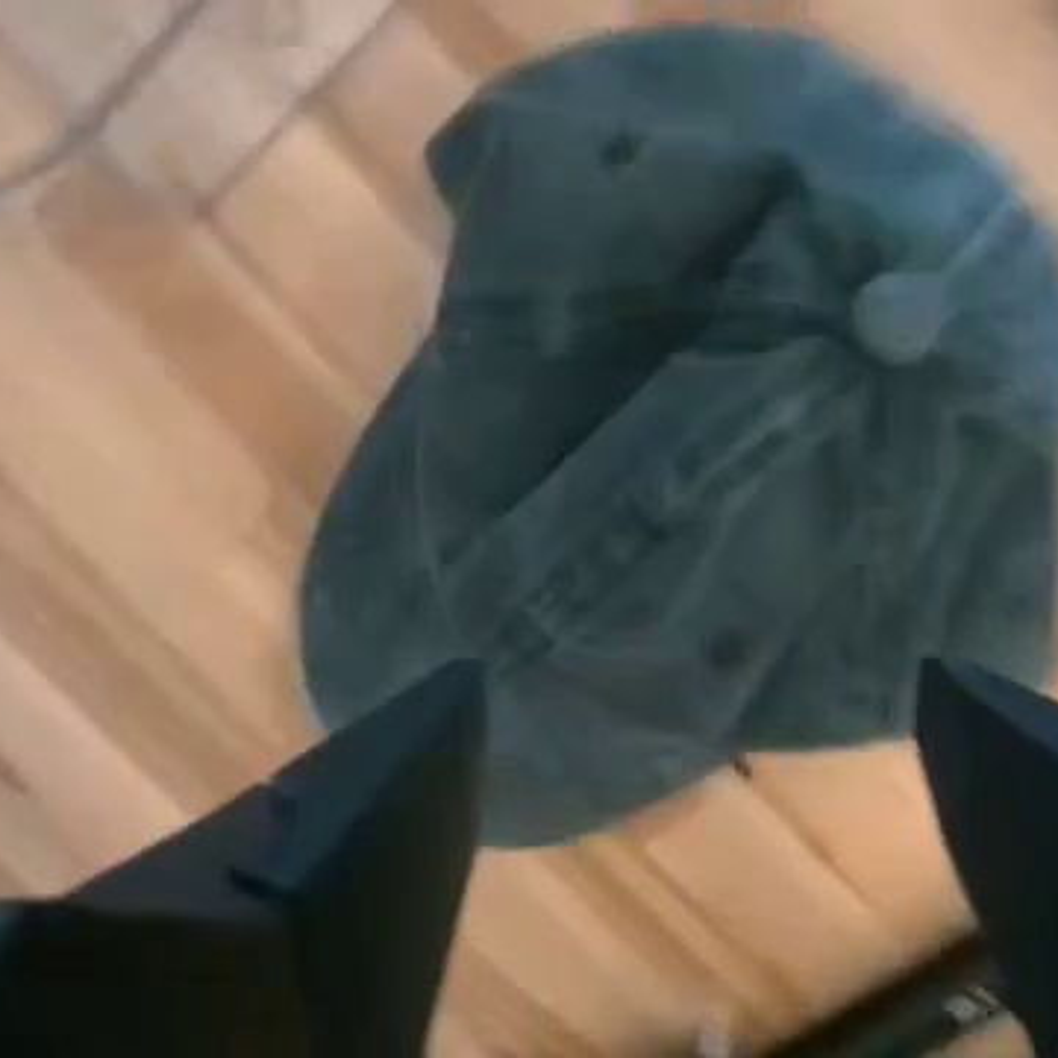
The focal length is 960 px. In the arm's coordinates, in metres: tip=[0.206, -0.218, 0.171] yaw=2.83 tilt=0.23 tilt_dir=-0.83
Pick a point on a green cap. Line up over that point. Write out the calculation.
Green cap: pixel (700, 442)
Going straight down, the gripper lands at: (769, 528)
Error right in the image ≈ -0.014 m
Error up in the image ≈ 0.017 m
Image right, in the arm's axes = (cos(yaw), sin(yaw)) = (cos(2.83), sin(2.83)) = (-0.952, 0.307)
Image up, in the arm's axes = (-sin(yaw), cos(yaw)) = (-0.307, -0.952)
Move = error right * image right + error up * image up = -0.014 * (-0.952, 0.307) + 0.017 * (-0.307, -0.952) = (0.008, -0.020) m
Target = tip + move = (0.206, -0.218) + (0.008, -0.020) = (0.214, -0.238) m
Length of the move = sqrt(0.008^2 + (-0.020)^2) = 0.022 m
Lined up to begin with (within 0.02 m)? 0.022 >= 0.02, so no
